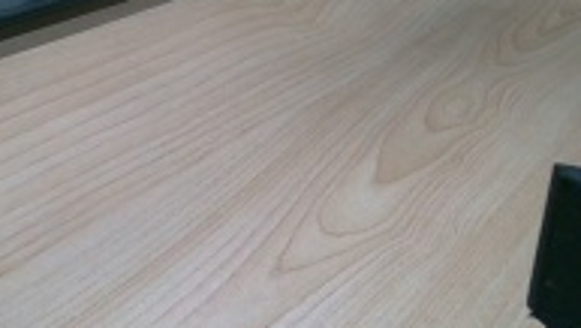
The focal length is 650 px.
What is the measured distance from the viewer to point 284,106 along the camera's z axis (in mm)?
306

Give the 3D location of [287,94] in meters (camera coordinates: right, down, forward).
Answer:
(-0.003, -0.033, 0.316)

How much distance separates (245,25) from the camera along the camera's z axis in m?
0.365

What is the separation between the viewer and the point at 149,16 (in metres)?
0.347

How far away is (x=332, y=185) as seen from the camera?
26.7cm

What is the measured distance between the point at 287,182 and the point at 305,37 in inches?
5.20

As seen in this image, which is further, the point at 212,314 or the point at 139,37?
the point at 139,37

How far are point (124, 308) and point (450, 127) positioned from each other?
193 millimetres

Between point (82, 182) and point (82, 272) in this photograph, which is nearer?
point (82, 272)

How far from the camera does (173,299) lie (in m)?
0.199

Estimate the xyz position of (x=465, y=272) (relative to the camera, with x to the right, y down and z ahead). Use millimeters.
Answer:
(60, 38, 247)

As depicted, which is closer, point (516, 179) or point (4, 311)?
point (4, 311)

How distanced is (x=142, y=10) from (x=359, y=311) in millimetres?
212

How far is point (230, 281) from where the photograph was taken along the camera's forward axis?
212 mm

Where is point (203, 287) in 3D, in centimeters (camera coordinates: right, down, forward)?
(-2.8, 3.9, 20.6)

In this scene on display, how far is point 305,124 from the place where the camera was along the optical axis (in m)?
0.299

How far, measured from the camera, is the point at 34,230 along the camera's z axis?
0.204 m

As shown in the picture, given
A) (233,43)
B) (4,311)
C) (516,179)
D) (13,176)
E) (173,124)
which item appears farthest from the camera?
(233,43)

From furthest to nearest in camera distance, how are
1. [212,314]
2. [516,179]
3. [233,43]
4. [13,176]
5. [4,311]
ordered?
1. [233,43]
2. [516,179]
3. [13,176]
4. [212,314]
5. [4,311]

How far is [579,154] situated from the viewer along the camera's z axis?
0.336 meters

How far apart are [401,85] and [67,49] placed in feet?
0.558

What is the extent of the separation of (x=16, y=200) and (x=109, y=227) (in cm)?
3.4

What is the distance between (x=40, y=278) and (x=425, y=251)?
13.7cm
